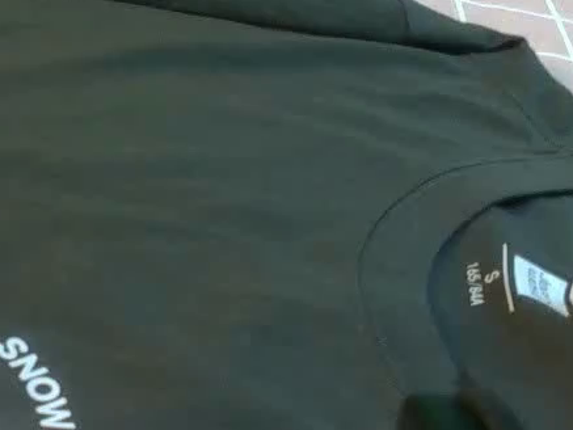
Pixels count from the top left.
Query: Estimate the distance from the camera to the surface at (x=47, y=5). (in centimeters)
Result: About 49.6 cm.
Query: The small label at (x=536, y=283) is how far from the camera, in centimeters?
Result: About 42.2 cm.
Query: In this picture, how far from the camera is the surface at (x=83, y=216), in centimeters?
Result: About 39.1 cm.
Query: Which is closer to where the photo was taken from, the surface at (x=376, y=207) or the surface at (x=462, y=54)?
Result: The surface at (x=376, y=207).
